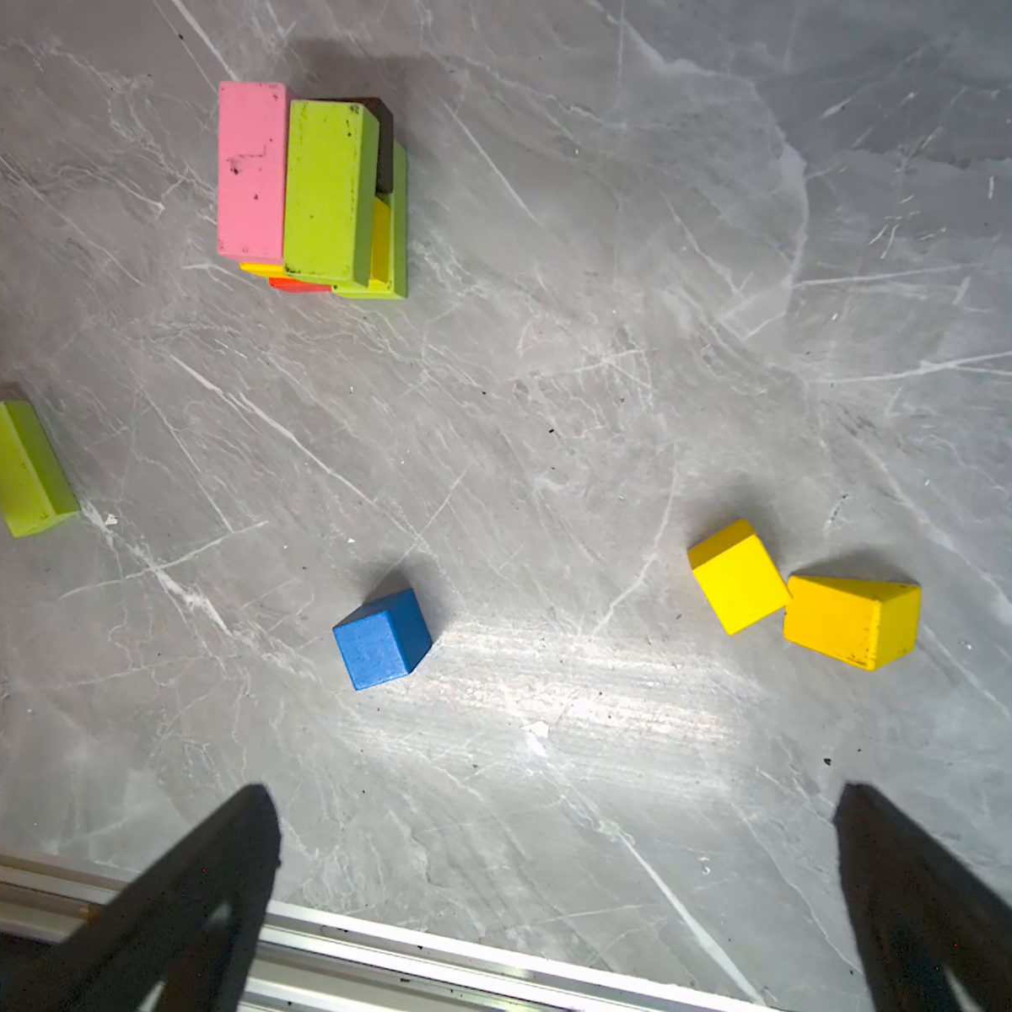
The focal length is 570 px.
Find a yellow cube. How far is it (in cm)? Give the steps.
Position in the image: (736, 574)
Opposite edges: (705, 596), (771, 558)
Size in pixels = sqrt((771 - 705)^2 + (596 - 558)^2) = 76 px
Actual size ≈ 3.0 cm
Distance from the camera = focal length * actual size / size in pixels = 570 * 3.0 / 76 = 22.5 cm
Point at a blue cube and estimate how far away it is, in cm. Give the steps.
Position in the image: (382, 637)
Opposite edges: (370, 603), (398, 679)
Size in pixels = sqrt((398 - 370)^2 + (679 - 603)^2) = 81 px
Actual size ≈ 3.5 cm
Distance from the camera = focal length * actual size / size in pixels = 570 * 3.5 / 81 = 24.6 cm
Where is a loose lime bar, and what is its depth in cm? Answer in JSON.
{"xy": [19, 468], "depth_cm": 29.0}
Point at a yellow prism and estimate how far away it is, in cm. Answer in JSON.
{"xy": [851, 621], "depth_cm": 23.3}
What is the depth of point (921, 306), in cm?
23.3
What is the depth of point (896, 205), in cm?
23.0
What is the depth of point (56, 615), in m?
0.32
